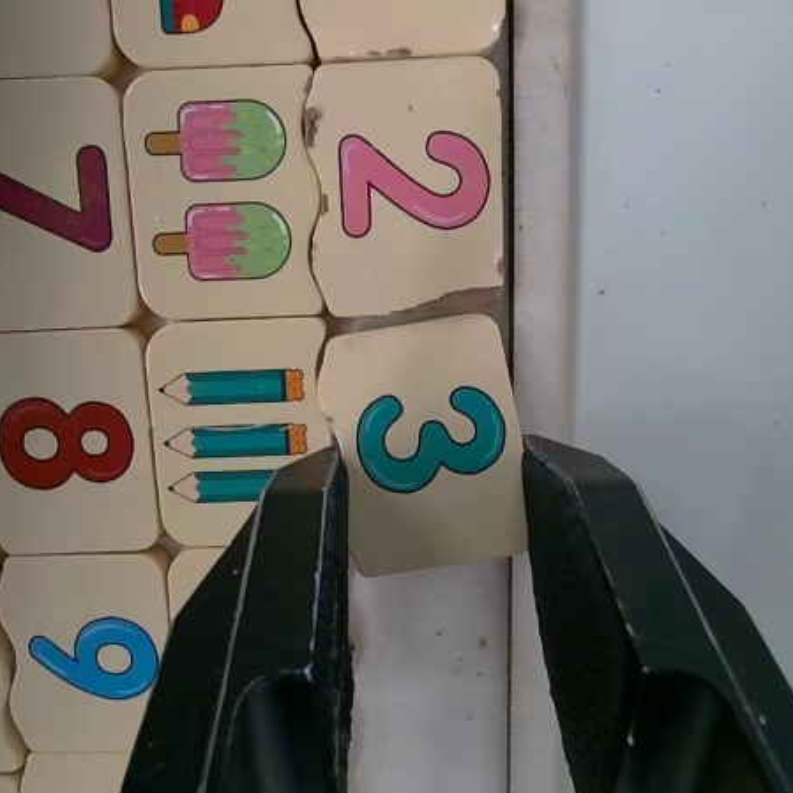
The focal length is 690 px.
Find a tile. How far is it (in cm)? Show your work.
Position in the image: (405, 133)
Edges: (400, 63), (413, 306)
Apparent size = sqrt((413 - 400)**2 + (306 - 63)**2) = 243 px
True size ~ 3.5 cm
Distance = focal length * true size / apparent size = 690 * 3.5 / 243 = 9.9 cm
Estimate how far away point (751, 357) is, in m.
0.12
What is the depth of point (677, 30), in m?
0.10
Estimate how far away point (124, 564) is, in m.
0.11
